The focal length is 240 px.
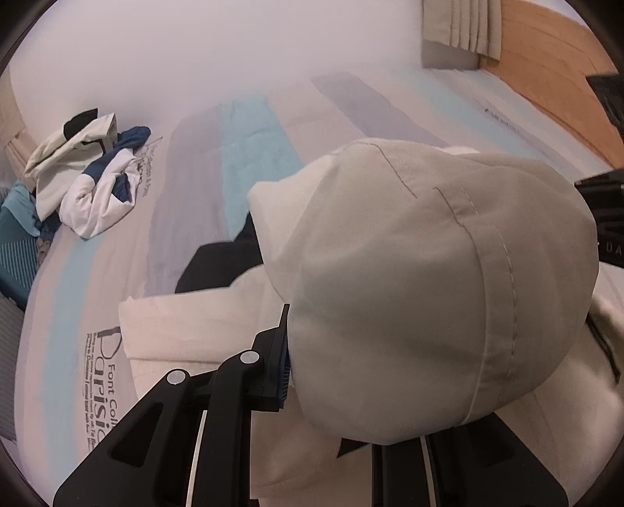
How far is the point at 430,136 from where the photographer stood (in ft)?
1.29

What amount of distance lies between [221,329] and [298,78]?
820 millimetres

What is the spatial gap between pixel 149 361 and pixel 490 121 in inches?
32.40

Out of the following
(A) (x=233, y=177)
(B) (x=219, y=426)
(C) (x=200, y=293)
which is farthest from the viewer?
(A) (x=233, y=177)

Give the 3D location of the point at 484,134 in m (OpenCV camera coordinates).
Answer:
(0.408, -0.281, 0.392)

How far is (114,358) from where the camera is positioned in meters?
0.20

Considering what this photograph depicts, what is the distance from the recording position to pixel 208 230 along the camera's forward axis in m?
0.30

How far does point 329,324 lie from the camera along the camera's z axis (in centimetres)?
7.0

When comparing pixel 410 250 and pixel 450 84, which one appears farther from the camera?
pixel 450 84

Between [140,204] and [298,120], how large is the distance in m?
0.39

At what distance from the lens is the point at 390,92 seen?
535 millimetres

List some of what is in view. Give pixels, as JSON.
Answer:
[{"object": "wooden headboard", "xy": [553, 78]}]

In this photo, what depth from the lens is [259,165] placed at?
0.39m

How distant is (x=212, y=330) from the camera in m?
0.16

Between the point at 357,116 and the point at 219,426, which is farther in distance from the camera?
the point at 357,116

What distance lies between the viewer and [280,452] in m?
0.12

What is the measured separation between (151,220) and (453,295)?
43.6cm

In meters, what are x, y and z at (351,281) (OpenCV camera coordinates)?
(0.012, 0.007, 0.066)
